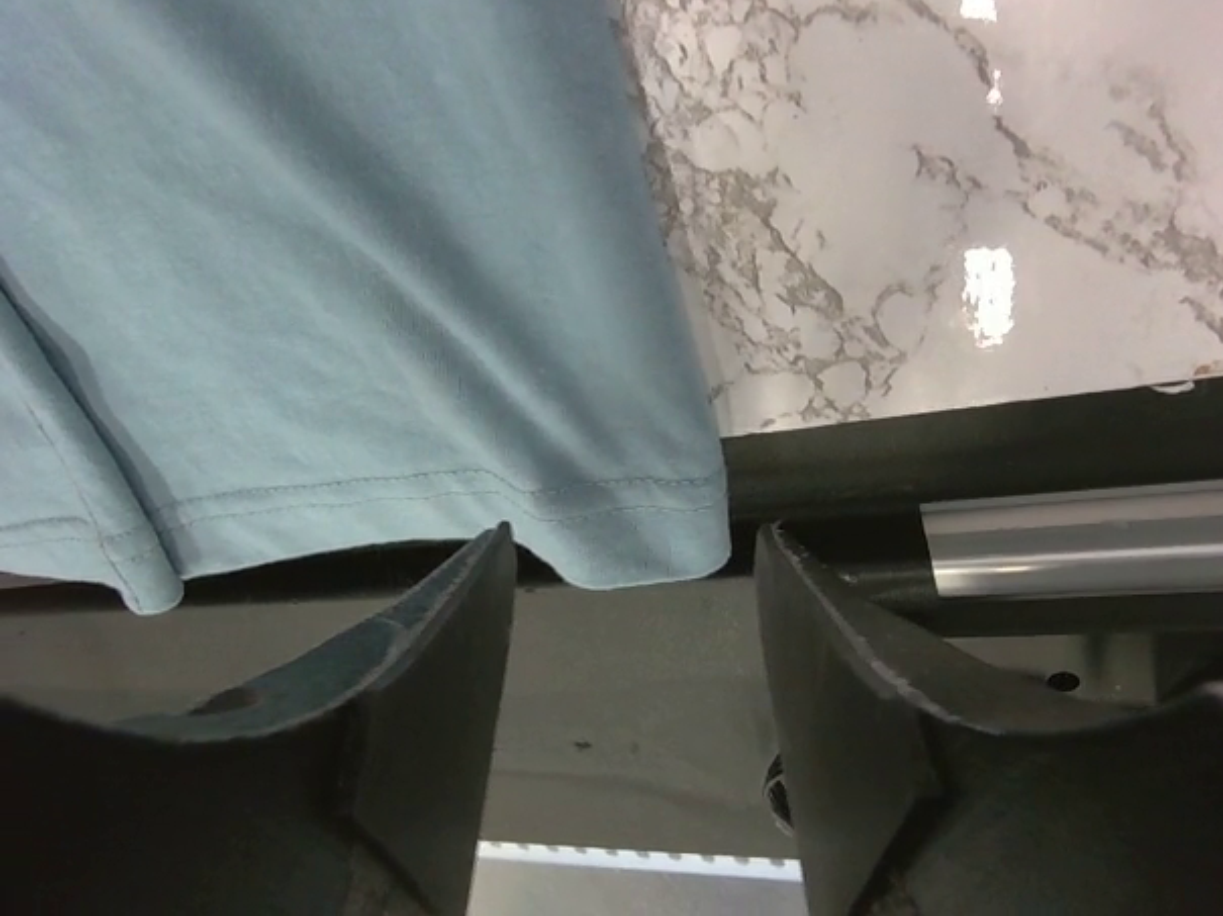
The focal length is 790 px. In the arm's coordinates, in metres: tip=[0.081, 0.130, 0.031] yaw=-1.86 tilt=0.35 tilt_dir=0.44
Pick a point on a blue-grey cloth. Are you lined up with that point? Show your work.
Blue-grey cloth: pixel (338, 290)
Going straight down, the gripper lands at: (653, 489)
Error right in the image ~ -0.066 m
Error up in the image ~ 0.036 m
Image right, in the arm's axes = (cos(yaw), sin(yaw)) = (cos(-1.86), sin(-1.86)) = (-0.285, -0.958)
Image up, in the arm's axes = (-sin(yaw), cos(yaw)) = (0.958, -0.285)
Move = error right * image right + error up * image up = -0.066 * (-0.285, -0.958) + 0.036 * (0.958, -0.285) = (0.053, 0.053) m
New position = tip + move = (0.081, 0.130) + (0.053, 0.053) = (0.134, 0.183) m
Length of the move = sqrt(0.053**2 + 0.053**2) = 0.075 m
Lined up (within 0.02 m)? 0.075 >= 0.02, so no
